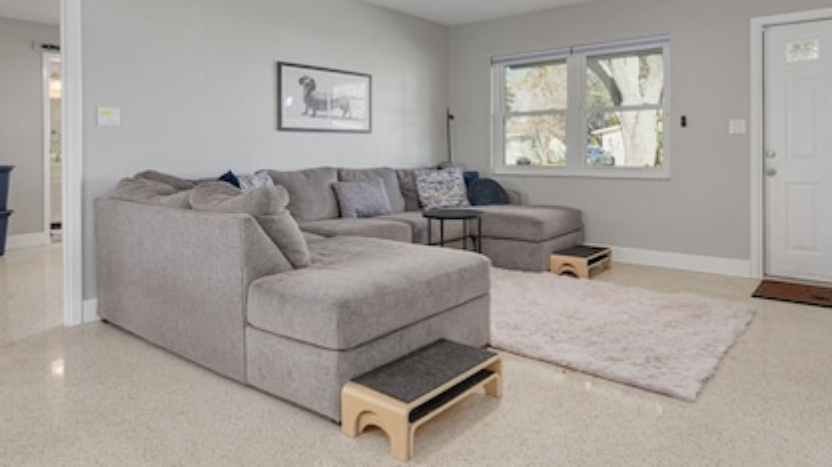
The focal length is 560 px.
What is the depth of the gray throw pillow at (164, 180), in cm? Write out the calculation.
Opposite edges: (136, 173), (192, 187)
Real size ≈ 36.2 cm
Size in the image = √((192 - 136)² + (187 - 173)²) = 58 px
Depth = focal length · real size / size in the image = 560 · 36.2 / 58 = 349.5 cm
